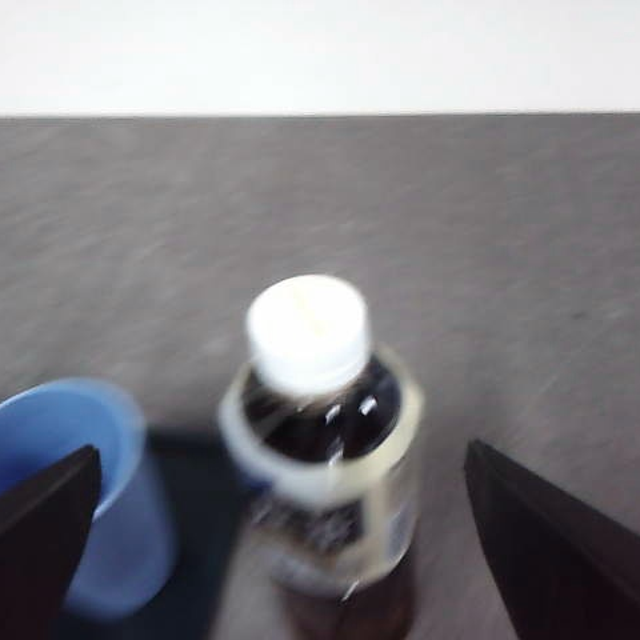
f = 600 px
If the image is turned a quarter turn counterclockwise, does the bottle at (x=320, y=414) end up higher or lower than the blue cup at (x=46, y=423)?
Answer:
Higher.
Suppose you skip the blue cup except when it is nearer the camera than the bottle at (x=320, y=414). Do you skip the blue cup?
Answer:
Yes.
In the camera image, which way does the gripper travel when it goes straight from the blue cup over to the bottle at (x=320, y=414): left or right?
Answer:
Right.
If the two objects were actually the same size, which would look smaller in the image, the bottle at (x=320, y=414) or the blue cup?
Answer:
The blue cup.
